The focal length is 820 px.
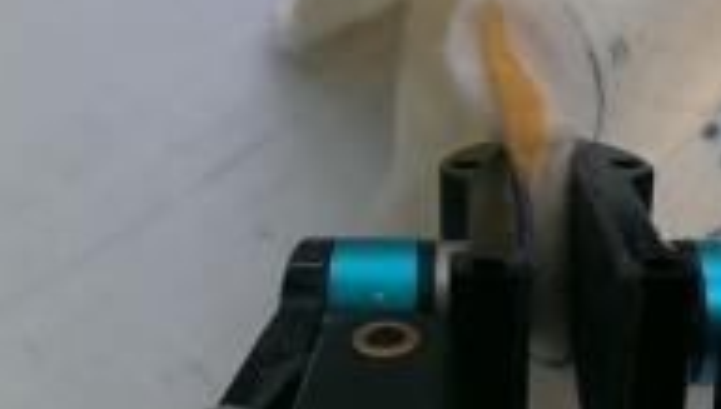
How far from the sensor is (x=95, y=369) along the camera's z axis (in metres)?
0.146

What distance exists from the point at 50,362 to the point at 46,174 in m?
0.043

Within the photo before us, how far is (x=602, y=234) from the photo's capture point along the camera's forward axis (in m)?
0.083

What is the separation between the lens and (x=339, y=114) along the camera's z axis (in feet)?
0.592

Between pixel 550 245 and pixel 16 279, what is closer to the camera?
pixel 550 245

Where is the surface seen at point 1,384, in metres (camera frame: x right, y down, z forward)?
(-0.059, 0.030, 0.145)

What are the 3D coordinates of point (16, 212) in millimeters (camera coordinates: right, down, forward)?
(-66, 1, 168)

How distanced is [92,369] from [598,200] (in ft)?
0.314

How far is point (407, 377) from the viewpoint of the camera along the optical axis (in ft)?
0.216

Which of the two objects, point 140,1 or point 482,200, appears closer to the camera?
point 482,200

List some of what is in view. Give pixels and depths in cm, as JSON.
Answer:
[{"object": "fabric", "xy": [711, 5], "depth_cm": 16.5}]

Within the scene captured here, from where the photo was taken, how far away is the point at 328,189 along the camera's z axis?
6.60 inches

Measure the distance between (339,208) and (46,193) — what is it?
58mm

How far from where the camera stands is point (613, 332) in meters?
0.079

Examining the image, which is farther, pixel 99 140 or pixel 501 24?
pixel 99 140

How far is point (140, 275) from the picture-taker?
157mm

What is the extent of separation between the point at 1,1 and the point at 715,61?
0.168 m

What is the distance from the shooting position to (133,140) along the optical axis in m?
0.178
